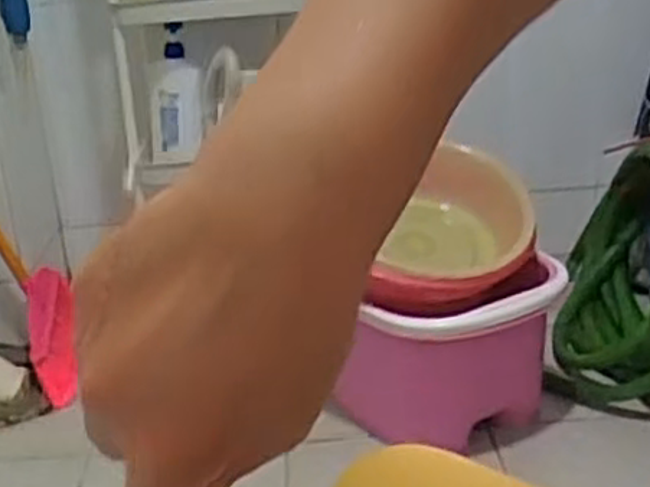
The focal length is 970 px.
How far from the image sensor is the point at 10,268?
5.319ft

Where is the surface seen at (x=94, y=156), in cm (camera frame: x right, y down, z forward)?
(-43.7, -16.4, 179.8)

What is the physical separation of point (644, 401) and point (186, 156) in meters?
0.805

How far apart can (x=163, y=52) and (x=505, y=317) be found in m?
0.691

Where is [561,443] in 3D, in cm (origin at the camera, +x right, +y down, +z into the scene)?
(31.7, 27.1, 134.1)

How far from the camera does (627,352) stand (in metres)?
1.372

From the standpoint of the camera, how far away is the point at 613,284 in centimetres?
170.1

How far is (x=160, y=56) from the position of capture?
5.069 ft

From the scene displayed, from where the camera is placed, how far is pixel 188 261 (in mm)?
275

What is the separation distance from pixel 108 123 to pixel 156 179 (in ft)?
0.814

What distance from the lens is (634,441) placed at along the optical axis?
52.78 inches

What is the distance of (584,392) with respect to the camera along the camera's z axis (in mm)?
1409

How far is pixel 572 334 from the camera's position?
1.568 meters

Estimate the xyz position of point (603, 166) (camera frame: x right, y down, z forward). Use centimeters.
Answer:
(52.8, -14.8, 190.5)

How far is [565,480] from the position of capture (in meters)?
1.284
